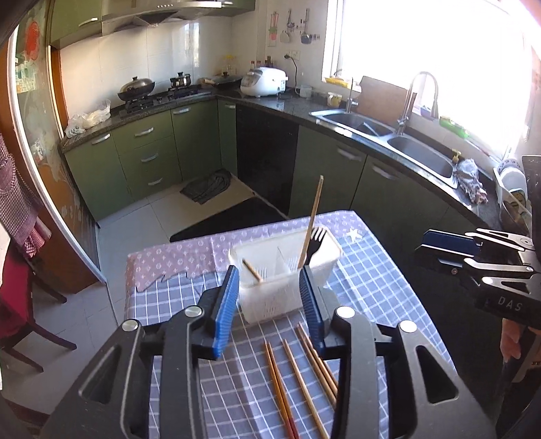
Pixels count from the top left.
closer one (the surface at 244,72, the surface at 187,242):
surface at 187,242
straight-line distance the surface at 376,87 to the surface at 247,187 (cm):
131.6
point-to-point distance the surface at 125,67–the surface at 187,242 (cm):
185.8
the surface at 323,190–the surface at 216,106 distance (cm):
113.0
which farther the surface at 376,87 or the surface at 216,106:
surface at 216,106
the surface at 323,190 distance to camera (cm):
109.1
